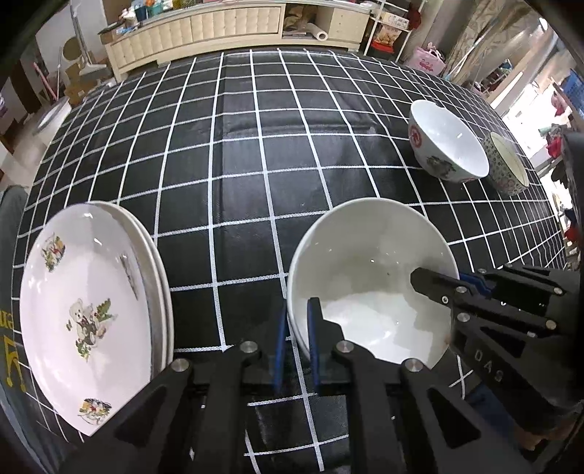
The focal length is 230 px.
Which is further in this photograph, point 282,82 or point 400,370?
point 282,82

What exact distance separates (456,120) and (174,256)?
1.153 feet

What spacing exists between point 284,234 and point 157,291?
103 millimetres

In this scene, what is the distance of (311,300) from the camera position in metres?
0.112

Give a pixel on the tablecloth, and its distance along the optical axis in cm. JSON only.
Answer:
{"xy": [255, 145], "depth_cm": 20.3}

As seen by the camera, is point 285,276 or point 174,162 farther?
point 174,162

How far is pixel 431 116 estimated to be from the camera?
0.206 m

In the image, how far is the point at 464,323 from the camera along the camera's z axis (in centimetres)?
7.5

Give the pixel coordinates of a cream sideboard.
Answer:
[204, 27]

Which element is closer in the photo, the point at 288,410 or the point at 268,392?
the point at 268,392

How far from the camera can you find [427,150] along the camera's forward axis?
0.178 meters

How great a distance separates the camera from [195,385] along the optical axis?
61 mm

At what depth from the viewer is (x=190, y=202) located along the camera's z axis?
17.6 centimetres

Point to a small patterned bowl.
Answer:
[505, 164]

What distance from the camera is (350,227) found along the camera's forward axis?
5.46 inches

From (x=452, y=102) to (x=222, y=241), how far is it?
52.5 centimetres

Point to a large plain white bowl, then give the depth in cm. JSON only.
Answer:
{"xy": [369, 269], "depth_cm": 16.0}

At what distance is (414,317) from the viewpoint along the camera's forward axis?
0.140 m

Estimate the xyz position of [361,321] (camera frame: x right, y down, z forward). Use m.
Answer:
(0.048, 0.056, 0.151)

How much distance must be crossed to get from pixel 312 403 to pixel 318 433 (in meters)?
0.030

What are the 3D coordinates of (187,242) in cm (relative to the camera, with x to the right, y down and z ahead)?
(-8.6, -0.2, 16.4)
